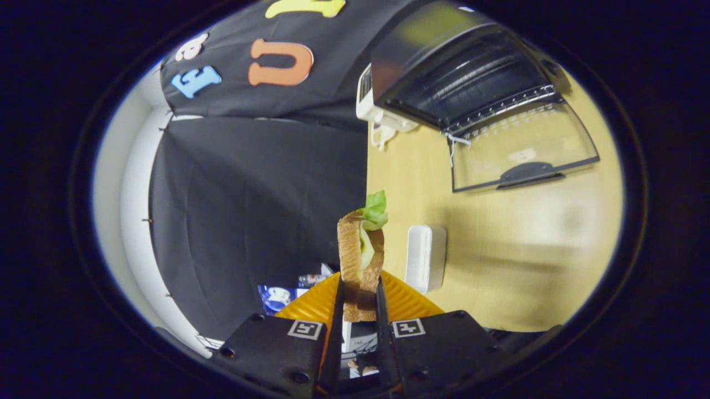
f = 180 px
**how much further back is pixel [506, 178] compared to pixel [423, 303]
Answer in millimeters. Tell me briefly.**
Along the optical axis, pixel [506, 178] is offset behind pixel [423, 303] by 118 millimeters.

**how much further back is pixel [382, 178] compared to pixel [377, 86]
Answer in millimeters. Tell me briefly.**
Along the optical axis, pixel [382, 178] is offset behind pixel [377, 86] by 362 millimeters.

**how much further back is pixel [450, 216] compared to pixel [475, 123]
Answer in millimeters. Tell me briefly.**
Along the optical axis, pixel [450, 216] is offset behind pixel [475, 123] by 86 millimeters.

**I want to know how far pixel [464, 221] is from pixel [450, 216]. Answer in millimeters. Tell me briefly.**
The distance separating pixel [464, 221] and pixel [450, 216] is roughly 36 millimeters.

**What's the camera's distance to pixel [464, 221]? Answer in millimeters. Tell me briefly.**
In this image, the depth of pixel [464, 221] is roughly 288 millimeters.

